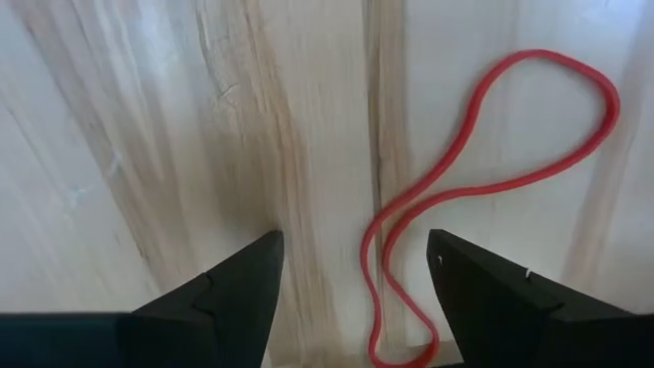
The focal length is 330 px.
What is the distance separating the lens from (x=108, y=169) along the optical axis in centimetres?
9.1

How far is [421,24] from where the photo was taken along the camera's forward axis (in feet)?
0.283

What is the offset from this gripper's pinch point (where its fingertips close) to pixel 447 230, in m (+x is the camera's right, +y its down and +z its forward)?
(0.030, -0.004, 0.003)

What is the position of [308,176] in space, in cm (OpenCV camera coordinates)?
(-0.6, -0.3, 9.9)

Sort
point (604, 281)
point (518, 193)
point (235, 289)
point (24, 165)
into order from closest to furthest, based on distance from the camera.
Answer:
point (235, 289)
point (24, 165)
point (518, 193)
point (604, 281)

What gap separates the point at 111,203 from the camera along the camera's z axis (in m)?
0.095

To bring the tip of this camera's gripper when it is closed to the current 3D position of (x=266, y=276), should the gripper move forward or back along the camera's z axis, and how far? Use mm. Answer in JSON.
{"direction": "back", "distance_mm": 24}

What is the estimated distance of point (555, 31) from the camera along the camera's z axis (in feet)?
0.298

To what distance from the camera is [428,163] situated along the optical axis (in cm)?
10.2

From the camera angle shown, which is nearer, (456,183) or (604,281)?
(456,183)

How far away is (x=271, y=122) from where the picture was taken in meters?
0.091

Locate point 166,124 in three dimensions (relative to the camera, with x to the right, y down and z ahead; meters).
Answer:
(-0.044, -0.017, 0.088)

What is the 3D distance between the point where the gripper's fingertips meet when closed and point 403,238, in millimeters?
15

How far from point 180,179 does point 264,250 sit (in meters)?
0.033

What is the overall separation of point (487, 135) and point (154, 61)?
95 millimetres

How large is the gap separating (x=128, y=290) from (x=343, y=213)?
74 millimetres

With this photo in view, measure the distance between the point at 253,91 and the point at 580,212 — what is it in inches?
4.65

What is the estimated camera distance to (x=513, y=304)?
0.215 feet

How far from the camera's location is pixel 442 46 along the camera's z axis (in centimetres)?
8.9

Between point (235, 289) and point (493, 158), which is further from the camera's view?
point (493, 158)

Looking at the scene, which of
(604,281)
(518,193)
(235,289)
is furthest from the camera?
(604,281)

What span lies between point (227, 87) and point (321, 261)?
0.061 m

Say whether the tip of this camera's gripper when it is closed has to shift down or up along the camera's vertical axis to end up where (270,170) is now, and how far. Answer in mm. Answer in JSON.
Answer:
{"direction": "up", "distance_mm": 24}

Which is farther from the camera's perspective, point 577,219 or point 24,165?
point 577,219

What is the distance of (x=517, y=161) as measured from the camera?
0.105 m

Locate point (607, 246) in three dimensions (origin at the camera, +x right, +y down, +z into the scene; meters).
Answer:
(0.106, 0.023, 0.124)

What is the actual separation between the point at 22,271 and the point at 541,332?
13.7 centimetres
